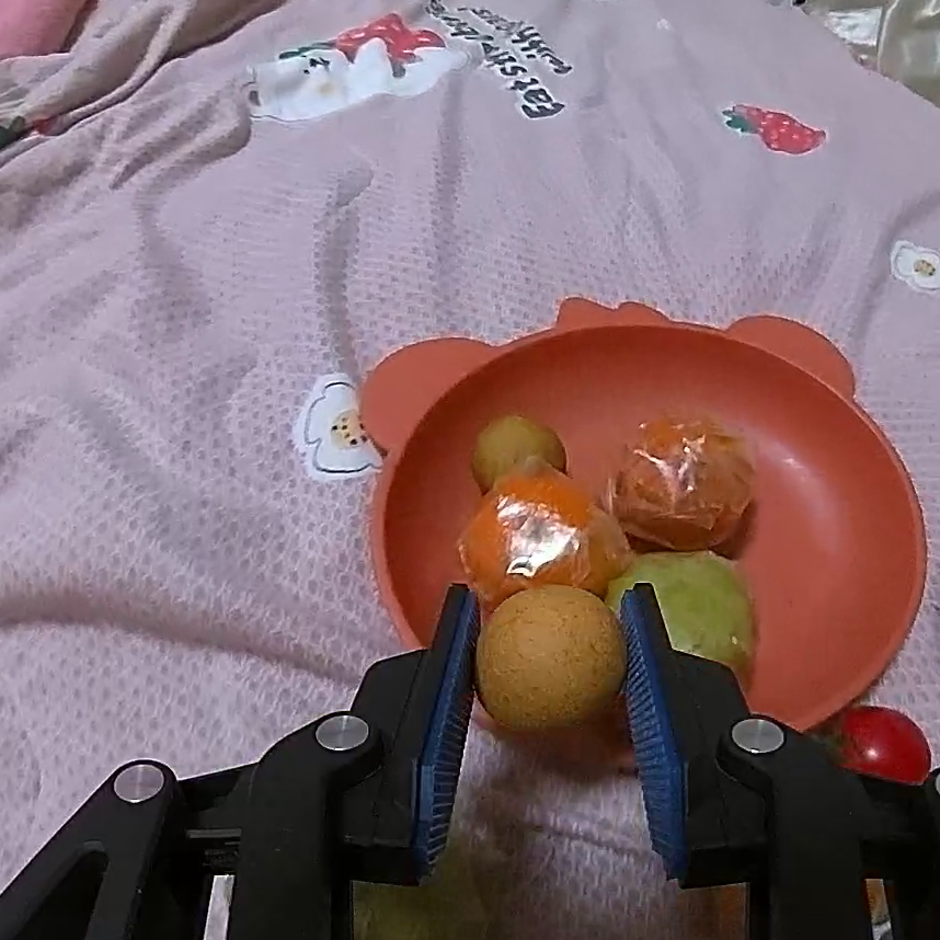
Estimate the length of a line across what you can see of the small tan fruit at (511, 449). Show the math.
Real span: about 2.5 cm
Opposite edges: (471, 460), (558, 437)
Span in the image = sqrt((558 - 471)^2 + (460 - 437)^2) = 90 px
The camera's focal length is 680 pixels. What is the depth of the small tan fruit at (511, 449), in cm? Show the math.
Distance = focal length * real span / span in the image = 680 * 2.5 / 90 = 18.9 cm
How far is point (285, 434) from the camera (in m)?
0.18
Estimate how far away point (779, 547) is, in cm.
19.3
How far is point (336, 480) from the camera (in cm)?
17.9
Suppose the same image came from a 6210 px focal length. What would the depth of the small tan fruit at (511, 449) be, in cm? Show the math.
Distance = focal length * real span / span in the image = 6210 * 2.5 / 90 = 172.5 cm
